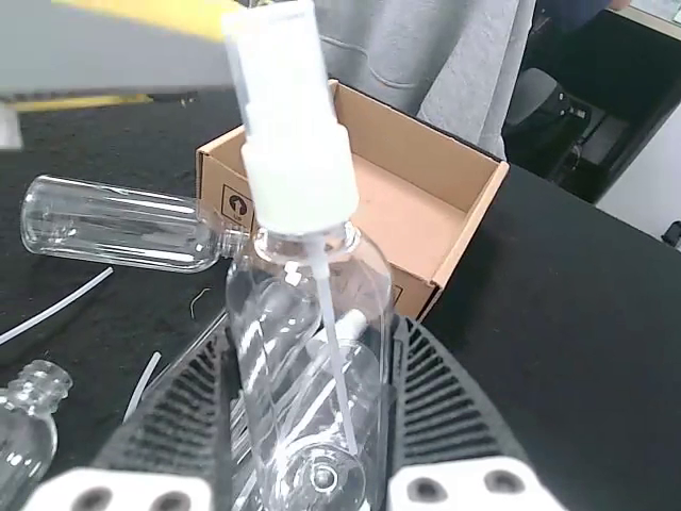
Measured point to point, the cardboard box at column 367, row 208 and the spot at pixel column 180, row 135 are 152 millimetres apart.
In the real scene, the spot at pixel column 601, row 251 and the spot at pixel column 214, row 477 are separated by 374 millimetres, point to point.
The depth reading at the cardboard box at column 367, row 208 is 355 millimetres.
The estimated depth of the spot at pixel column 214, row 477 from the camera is 85 millimetres.
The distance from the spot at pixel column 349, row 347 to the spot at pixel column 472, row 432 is 33 millimetres.
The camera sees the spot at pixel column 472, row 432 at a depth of 90 millimetres.
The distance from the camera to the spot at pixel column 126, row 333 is 241 millimetres.
